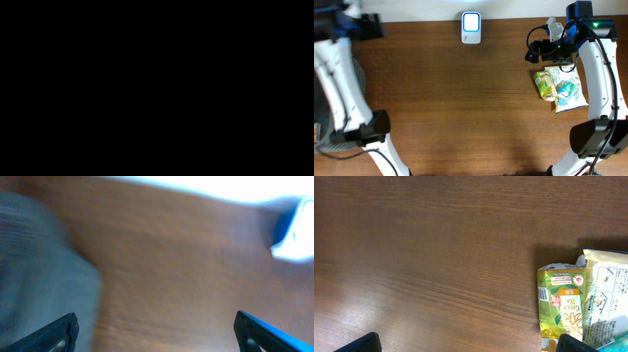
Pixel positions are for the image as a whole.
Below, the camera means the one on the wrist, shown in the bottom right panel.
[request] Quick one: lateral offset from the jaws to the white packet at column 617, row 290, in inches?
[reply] Right 7.4 in
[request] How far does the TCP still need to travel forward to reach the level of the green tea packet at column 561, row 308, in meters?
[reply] 0.126 m
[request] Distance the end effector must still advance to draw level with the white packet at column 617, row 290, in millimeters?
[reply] 129 mm
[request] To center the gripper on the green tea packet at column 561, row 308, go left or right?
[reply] Right
